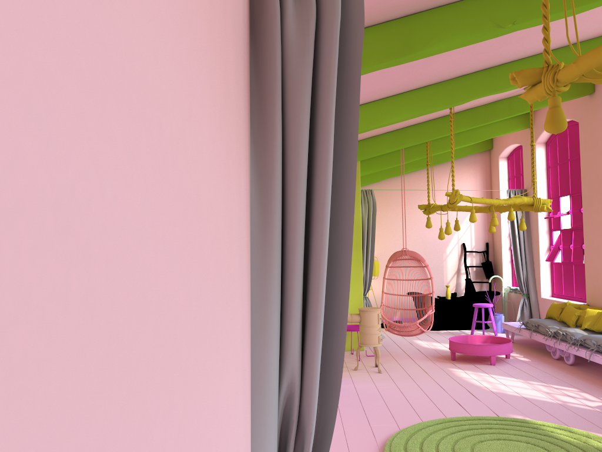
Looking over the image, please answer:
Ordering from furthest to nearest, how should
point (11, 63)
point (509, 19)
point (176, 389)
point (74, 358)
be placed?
point (509, 19), point (176, 389), point (74, 358), point (11, 63)

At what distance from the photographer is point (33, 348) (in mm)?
319

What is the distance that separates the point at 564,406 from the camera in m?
5.21

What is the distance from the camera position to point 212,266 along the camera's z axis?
3.17 feet

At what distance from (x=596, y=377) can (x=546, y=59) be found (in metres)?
5.15

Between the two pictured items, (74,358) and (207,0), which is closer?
(74,358)

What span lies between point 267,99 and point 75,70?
4.61ft

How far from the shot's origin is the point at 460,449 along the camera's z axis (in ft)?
13.1

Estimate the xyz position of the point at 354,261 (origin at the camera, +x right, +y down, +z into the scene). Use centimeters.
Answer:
(86, 48, 847)

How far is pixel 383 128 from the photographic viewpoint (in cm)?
721

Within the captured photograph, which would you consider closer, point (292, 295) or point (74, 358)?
point (74, 358)

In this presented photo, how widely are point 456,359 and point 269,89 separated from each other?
6.69m

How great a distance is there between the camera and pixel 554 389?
231 inches

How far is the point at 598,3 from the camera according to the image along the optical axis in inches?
140

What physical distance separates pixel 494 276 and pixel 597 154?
383 centimetres

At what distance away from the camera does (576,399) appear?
545 cm

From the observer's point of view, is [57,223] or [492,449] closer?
[57,223]

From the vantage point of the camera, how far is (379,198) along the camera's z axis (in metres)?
11.8

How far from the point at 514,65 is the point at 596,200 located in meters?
3.18

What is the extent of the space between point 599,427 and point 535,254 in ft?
18.0

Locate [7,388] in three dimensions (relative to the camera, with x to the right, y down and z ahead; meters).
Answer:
(-0.16, 0.09, 0.29)

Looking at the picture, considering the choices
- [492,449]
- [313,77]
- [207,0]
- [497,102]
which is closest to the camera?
[207,0]

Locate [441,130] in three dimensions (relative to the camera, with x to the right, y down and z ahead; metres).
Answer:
(2.05, -1.48, 7.58)
